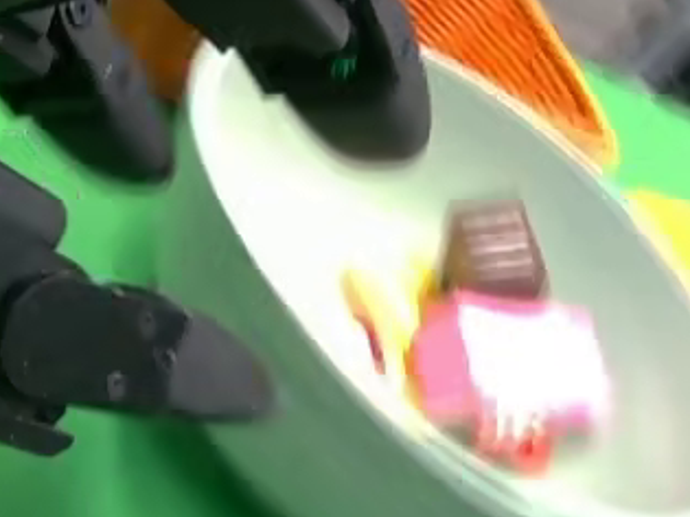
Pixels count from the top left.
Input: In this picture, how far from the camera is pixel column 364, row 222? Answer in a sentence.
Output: Looking through the camera, pixel column 364, row 222 is about 34.2 centimeters away.
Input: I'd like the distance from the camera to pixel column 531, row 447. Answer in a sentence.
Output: Pixel column 531, row 447 has a depth from the camera of 28.1 centimeters.
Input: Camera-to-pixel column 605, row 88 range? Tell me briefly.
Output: Pixel column 605, row 88 sits 73.6 centimeters from the camera.
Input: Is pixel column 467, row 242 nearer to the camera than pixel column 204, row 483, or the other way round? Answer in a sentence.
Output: Of pixel column 204, row 483 and pixel column 467, row 242, the one in front from the camera's view is pixel column 204, row 483.
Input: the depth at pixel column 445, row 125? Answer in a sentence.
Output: The estimated depth of pixel column 445, row 125 from the camera is 35.0 centimeters.
